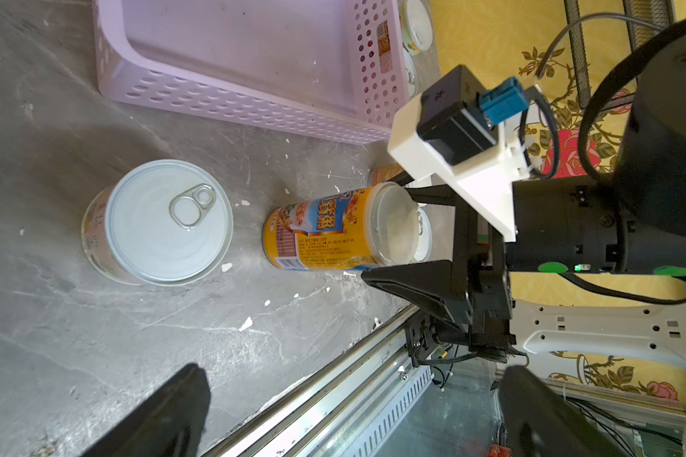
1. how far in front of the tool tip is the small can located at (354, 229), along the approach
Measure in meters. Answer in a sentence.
The approach-axis offset between the TCP and the small can located at (354, 229) is 0.146 meters.
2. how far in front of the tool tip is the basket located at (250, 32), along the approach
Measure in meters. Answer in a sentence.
The approach-axis offset between the TCP and the basket located at (250, 32) is 0.314 meters.
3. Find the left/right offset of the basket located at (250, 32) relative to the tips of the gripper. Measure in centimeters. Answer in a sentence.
The side offset from the fingertips to the basket located at (250, 32) works out to 10.5 centimeters to the left.
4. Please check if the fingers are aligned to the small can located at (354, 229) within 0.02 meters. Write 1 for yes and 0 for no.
0
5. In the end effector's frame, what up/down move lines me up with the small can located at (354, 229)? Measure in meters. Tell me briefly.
It's 0.036 meters down in the gripper's frame.
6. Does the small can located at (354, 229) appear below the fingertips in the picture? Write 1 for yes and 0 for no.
0.
